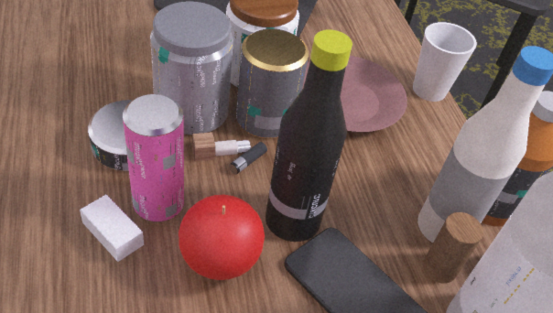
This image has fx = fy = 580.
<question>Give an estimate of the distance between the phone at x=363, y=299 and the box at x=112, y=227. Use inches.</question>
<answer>around 9.9 inches</answer>
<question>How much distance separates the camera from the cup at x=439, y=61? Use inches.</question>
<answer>around 28.6 inches</answer>
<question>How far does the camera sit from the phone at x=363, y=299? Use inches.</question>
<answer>around 21.9 inches</answer>
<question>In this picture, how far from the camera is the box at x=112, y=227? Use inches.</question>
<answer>around 22.1 inches</answer>
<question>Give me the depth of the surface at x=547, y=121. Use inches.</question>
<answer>around 21.8 inches</answer>
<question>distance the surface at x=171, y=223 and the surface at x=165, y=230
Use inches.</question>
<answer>around 0.4 inches</answer>
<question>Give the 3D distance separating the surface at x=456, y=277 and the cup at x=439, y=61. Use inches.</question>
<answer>around 10.9 inches</answer>
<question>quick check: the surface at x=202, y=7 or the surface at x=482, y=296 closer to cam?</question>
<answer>the surface at x=482, y=296</answer>
